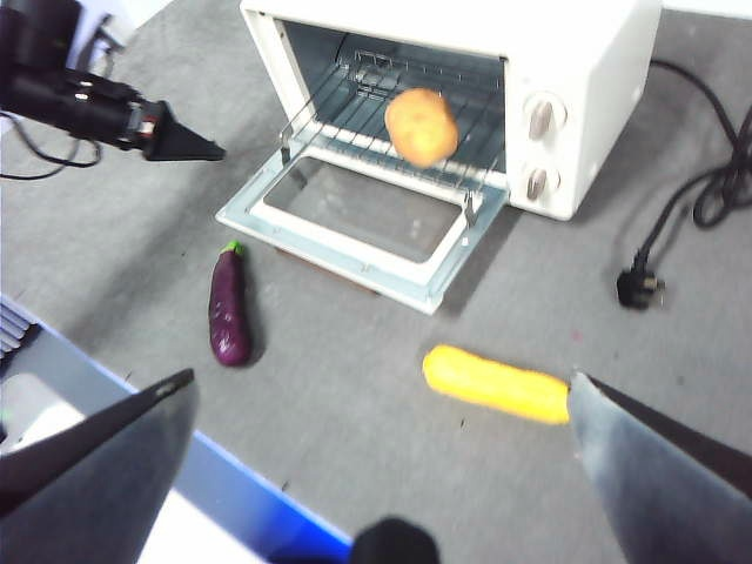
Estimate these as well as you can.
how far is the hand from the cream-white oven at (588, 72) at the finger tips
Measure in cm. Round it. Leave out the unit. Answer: 34
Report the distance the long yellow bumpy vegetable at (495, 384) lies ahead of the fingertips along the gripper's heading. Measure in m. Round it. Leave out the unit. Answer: 0.26
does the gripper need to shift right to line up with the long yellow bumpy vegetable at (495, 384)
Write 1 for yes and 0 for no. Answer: 1
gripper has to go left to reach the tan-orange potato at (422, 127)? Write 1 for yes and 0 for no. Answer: 0
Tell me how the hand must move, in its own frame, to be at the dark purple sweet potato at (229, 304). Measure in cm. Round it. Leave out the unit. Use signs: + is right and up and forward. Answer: [-16, -15, 38]
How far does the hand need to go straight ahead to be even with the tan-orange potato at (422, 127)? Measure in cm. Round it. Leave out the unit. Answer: 39
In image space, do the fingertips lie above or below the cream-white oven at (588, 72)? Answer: below
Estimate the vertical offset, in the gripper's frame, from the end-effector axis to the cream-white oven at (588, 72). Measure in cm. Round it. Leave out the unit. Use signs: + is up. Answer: 7
